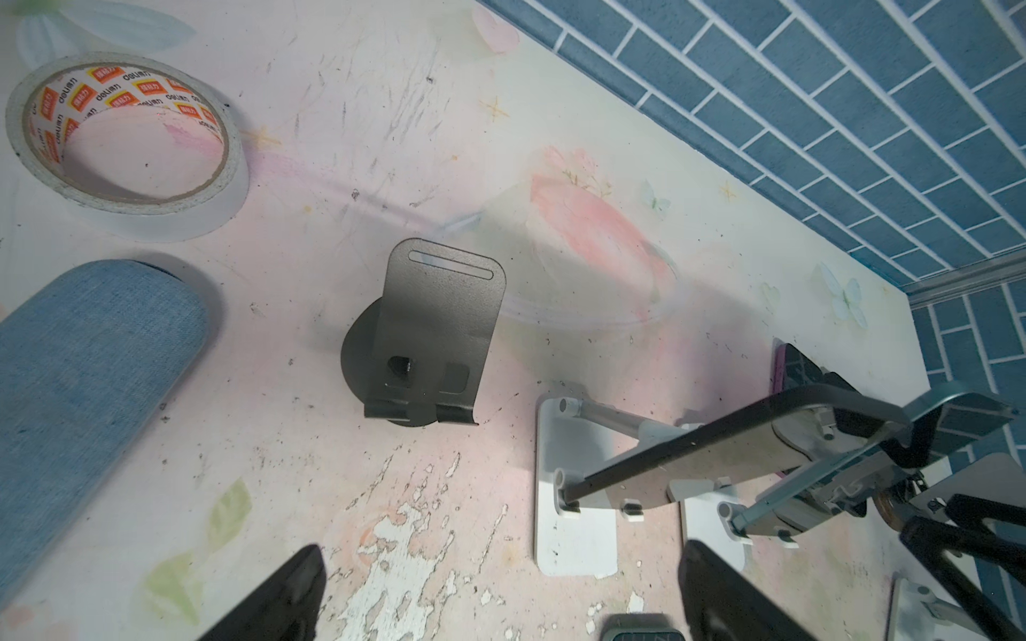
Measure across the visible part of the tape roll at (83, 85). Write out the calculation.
Actual size ~ 9.5 cm
Edge pixels: (94, 224), (163, 64)
Size in the image = sqrt((163 - 94)**2 + (224 - 64)**2) = 174 px
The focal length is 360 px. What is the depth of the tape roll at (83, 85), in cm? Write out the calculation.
Depth = focal length * actual size / size in the image = 360 * 9.5 / 174 = 19.7 cm
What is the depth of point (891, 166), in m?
0.474
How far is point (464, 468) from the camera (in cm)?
24.0
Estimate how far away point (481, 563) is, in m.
0.229
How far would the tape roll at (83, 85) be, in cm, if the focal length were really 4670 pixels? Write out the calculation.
Depth = focal length * actual size / size in the image = 4670 * 9.5 / 174 = 255.0 cm
